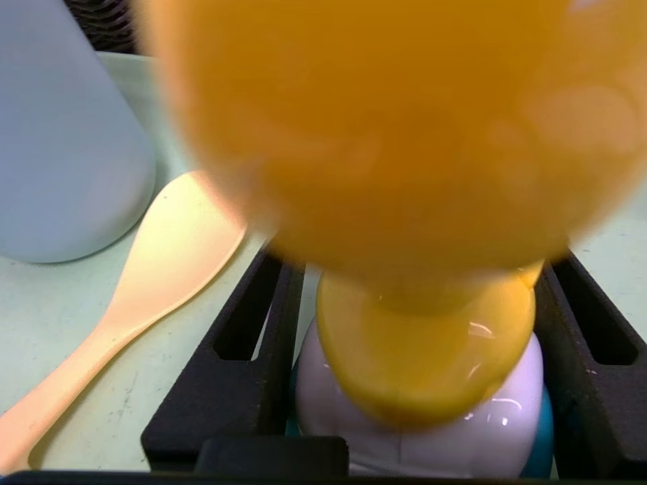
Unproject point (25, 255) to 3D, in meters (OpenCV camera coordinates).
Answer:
(-0.098, 0.004, 0.156)

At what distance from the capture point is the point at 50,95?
0.130m

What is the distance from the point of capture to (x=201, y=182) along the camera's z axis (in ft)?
0.552

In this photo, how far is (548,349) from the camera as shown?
0.094 meters

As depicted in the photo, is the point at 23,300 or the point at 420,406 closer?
the point at 420,406

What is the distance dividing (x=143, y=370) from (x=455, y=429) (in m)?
0.093

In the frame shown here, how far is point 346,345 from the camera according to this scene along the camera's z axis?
86 millimetres

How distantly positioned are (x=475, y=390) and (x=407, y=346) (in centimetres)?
1.5

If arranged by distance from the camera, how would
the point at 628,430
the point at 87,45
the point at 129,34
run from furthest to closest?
the point at 129,34 > the point at 87,45 > the point at 628,430

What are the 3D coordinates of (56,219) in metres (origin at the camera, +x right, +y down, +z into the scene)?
(-0.084, -0.007, 0.148)

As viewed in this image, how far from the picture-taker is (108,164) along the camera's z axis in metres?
0.153

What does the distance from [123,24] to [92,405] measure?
18.0cm

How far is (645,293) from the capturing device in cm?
11.5

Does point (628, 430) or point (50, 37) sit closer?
point (628, 430)

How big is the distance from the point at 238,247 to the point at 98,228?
0.050 m

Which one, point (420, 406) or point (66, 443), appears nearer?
point (420, 406)

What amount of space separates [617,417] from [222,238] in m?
0.122

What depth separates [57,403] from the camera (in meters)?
0.123

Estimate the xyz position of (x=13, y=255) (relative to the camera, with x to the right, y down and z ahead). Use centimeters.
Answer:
(-10.2, 0.4, 15.6)

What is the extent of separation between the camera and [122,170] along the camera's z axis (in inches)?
6.28

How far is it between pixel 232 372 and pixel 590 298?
0.262ft

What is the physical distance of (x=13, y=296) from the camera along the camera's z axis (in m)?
0.162

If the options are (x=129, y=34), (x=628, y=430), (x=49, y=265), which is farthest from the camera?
(x=129, y=34)
